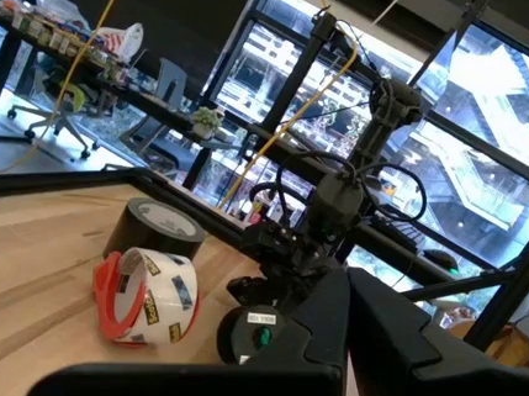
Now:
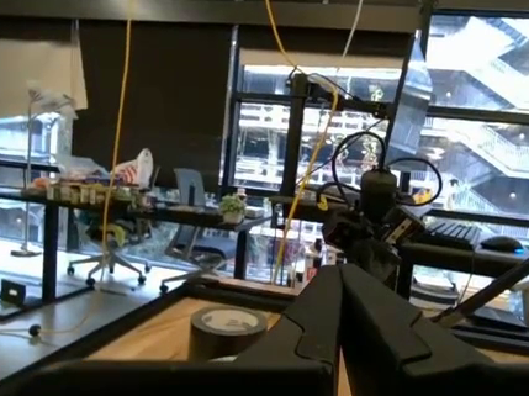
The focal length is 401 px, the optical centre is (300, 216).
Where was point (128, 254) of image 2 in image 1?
[80, 124]
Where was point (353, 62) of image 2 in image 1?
[380, 34]
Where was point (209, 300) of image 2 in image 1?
[150, 196]
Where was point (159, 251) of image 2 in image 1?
[114, 135]
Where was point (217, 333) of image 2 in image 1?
[151, 227]
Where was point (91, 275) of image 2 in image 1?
[33, 128]
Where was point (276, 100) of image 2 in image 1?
[291, 37]
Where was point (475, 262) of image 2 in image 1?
[413, 265]
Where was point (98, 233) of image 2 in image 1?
[55, 88]
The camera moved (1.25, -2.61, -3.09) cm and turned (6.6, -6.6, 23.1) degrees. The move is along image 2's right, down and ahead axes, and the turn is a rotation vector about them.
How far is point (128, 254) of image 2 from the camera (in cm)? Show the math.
Match in image 1: (80, 124)
Lens distortion: small
With the camera's turn undone = (80, 124) rotated by (-6.6, 6.6, -23.1) degrees = (129, 252)
Disparity in y = 252 - 254 = -2 px, too small to triangulate
Depth by eye ≈ 378.9 cm
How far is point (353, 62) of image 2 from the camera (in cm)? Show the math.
Match in image 1: (380, 34)
Lens distortion: small
With the camera's turn undone = (380, 34) rotated by (-6.6, 6.6, -23.1) degrees = (355, 58)
Disparity in y = 58 - 62 = -4 px, too small to triangulate
Depth by eye ≈ 356.7 cm
